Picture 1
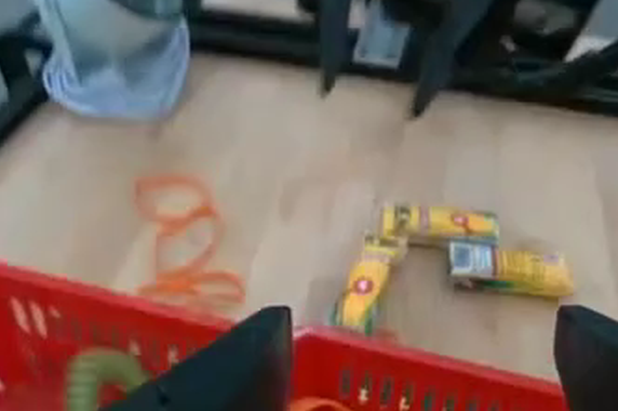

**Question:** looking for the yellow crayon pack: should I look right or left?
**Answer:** right

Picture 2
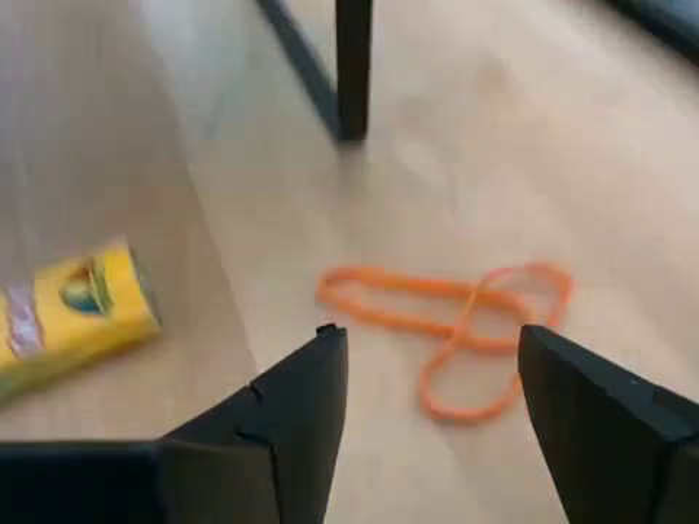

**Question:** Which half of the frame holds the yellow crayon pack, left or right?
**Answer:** left

